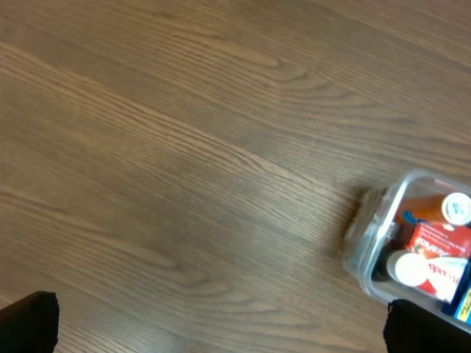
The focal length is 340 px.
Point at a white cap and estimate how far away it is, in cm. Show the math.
Location: (456, 204)
Edges: (458, 193), (458, 224)
Size in the image = 224 - 193 = 31 px
Real size ≈ 2.7 cm
Depth = focal length · real size / size in the image = 340 · 2.7 / 31 = 29.6 cm
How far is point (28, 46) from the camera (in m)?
0.437
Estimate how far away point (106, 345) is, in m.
0.417
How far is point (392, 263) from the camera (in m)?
0.314
